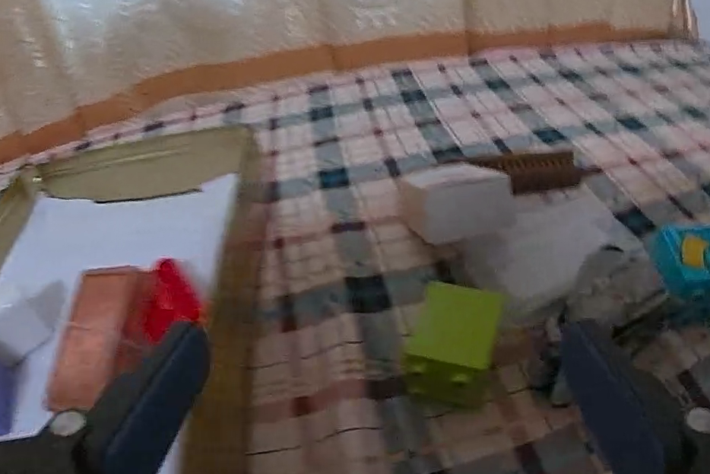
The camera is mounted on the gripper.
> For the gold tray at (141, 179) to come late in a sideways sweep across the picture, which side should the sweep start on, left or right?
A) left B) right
B
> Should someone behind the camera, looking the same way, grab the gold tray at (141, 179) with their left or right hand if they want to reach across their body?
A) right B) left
A
